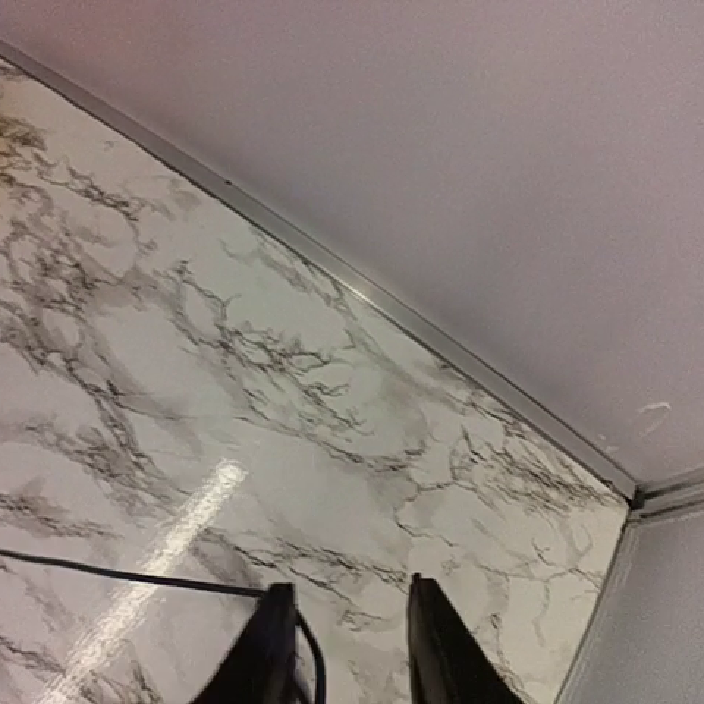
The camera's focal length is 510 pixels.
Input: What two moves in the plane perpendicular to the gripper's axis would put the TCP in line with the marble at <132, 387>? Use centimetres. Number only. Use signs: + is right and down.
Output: -15.6, 9.0
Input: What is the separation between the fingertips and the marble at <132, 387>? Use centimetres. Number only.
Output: 29.9
